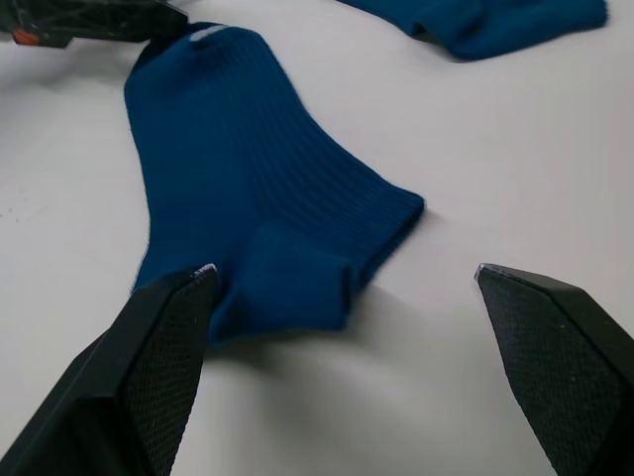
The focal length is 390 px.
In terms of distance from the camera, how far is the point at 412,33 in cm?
18.7

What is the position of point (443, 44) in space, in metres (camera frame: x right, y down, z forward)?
(0.059, -0.089, 0.175)

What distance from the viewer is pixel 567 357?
0.07m

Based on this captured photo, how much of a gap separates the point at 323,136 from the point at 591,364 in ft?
0.39

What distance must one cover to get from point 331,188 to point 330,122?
46 millimetres

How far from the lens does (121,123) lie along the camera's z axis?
201 mm

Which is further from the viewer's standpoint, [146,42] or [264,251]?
[146,42]

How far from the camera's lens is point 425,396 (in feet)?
0.33

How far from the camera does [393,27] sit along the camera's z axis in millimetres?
196

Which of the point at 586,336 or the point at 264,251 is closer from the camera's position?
the point at 586,336

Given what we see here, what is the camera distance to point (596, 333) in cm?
6.3

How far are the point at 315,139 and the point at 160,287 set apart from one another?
0.314 ft

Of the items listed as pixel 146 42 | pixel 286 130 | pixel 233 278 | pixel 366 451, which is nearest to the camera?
pixel 366 451

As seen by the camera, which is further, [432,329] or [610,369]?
[432,329]

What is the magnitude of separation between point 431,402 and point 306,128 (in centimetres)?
11.1

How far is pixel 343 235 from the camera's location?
0.13 m

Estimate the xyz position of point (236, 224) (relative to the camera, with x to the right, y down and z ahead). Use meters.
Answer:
(-0.028, -0.005, 0.135)

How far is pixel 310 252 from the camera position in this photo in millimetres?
116

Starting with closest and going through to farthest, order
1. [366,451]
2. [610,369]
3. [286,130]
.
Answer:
[610,369] < [366,451] < [286,130]

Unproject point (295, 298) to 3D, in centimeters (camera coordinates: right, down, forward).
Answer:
(-0.6, 1.7, 10.9)

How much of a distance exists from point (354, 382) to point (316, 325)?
0.02 metres

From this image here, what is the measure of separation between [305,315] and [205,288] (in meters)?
0.03

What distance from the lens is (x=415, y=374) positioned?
0.10 metres
